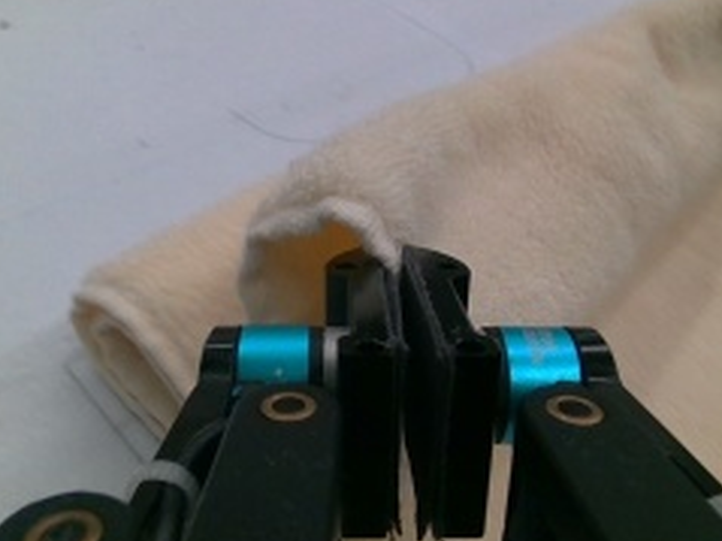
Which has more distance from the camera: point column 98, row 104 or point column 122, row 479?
point column 98, row 104
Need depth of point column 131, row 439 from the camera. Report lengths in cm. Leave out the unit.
15.5
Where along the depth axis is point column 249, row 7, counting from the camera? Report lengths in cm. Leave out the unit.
33.3
